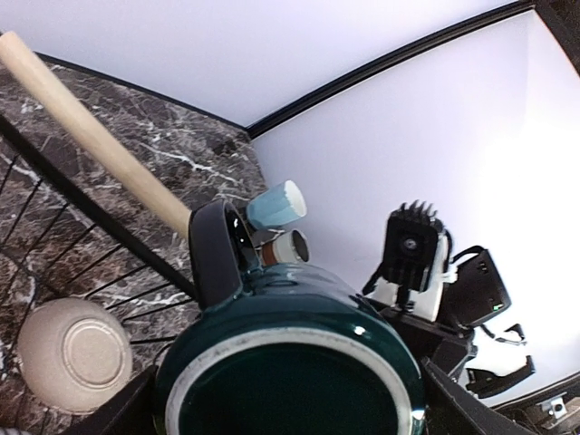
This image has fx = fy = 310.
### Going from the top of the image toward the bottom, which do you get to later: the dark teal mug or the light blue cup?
the dark teal mug

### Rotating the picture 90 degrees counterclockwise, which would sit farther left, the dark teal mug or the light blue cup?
the light blue cup

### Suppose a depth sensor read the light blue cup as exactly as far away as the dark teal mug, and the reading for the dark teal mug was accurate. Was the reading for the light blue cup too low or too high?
too low

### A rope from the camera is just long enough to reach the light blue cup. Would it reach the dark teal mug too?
yes

